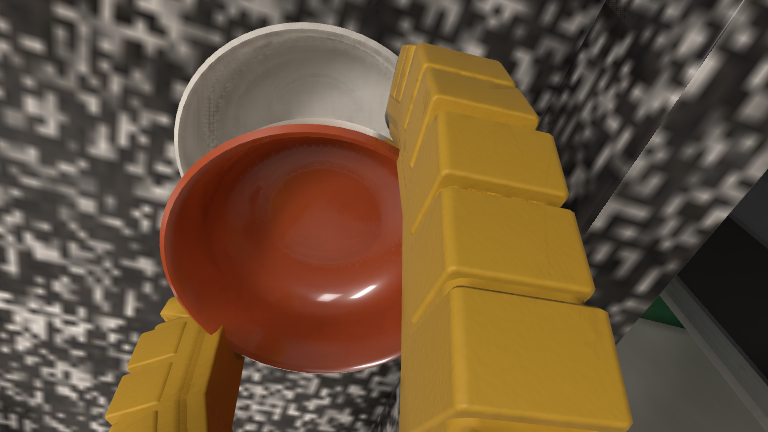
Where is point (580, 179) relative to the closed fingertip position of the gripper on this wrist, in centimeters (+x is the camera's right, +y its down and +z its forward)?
(6.4, -2.0, 0.8)

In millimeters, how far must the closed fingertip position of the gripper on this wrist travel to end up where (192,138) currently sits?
67

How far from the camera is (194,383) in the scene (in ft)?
0.348

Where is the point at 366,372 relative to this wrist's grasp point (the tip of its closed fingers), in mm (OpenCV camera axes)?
(-8, 78, 121)

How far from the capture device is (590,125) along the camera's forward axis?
0.151 metres

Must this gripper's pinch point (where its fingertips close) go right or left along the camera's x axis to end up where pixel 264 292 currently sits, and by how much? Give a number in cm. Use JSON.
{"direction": "left", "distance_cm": 3.2}

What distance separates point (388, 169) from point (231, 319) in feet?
0.185

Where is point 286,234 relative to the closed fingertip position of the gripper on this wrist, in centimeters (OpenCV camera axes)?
(-2.5, -0.3, -0.9)

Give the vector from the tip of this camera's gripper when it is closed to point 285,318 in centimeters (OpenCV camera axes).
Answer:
(-2.6, 2.0, -0.8)

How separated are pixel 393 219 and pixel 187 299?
5.5cm

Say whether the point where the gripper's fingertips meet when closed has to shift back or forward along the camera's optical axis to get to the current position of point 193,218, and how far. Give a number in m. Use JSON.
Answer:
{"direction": "back", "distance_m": 0.030}

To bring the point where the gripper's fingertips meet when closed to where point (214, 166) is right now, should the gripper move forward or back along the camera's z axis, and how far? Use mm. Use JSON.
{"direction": "back", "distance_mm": 43}

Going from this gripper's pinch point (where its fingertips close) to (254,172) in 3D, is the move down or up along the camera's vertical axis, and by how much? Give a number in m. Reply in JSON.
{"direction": "up", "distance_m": 0.020}

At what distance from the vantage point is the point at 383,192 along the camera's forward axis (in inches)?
4.90

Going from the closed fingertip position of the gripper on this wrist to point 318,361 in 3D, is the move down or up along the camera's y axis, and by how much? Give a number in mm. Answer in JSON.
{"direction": "down", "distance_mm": 30}

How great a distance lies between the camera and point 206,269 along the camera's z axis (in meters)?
0.120

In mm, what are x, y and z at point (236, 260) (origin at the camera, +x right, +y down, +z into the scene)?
(-40, 12, 129)

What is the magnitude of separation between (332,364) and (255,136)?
0.066 m

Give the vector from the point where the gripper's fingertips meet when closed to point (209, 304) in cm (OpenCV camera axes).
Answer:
(-4.2, 1.4, -2.2)

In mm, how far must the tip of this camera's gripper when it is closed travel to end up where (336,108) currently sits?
58
